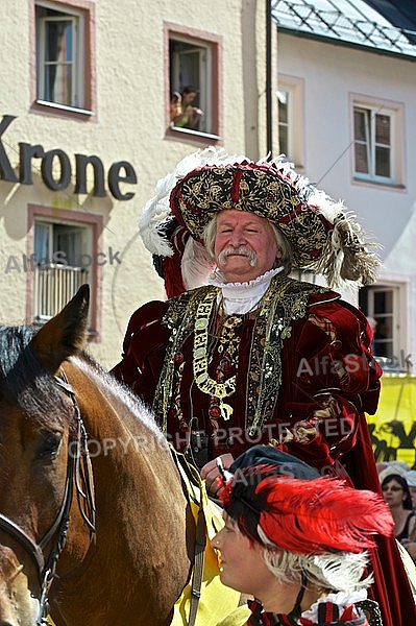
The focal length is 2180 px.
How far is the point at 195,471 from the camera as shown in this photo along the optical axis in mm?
7095

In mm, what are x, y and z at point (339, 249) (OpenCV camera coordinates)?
(497, -239, 8230)

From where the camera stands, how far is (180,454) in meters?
7.14

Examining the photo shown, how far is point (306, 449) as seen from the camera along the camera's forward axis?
719 centimetres

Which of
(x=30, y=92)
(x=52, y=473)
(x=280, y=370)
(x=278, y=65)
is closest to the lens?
(x=52, y=473)

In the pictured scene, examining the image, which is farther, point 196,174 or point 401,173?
point 401,173

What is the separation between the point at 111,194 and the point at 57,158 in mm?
1146

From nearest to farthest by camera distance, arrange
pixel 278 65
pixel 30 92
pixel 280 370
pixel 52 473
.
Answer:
pixel 52 473 → pixel 280 370 → pixel 30 92 → pixel 278 65

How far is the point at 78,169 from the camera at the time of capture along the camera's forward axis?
26.6 meters

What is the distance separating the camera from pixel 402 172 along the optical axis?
35502mm

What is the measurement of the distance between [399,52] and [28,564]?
29.3 m

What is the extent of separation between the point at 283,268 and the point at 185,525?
172cm

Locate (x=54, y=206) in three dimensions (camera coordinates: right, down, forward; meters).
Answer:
(-1.87, -1.30, 26.47)

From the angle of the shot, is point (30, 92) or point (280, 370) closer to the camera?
point (280, 370)

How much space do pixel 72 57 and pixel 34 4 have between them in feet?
3.11

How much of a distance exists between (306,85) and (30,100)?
7.57 m

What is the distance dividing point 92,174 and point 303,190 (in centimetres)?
1890

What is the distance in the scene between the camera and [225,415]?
305 inches

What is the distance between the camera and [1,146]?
25293 mm

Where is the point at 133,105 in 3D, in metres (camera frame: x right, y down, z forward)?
(-0.95, -2.64, 27.79)

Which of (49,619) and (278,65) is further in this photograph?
(278,65)

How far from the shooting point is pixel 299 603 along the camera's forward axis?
5.09 m

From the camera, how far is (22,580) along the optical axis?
5604mm
